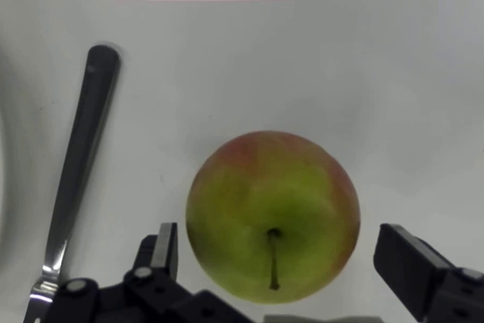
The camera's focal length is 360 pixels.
When the fork seen at (103, 63) and the stem seen at (273, 233) are compared by camera distance, the farther is the fork.
For the apple seen at (273, 208), the width is 64 millimetres.
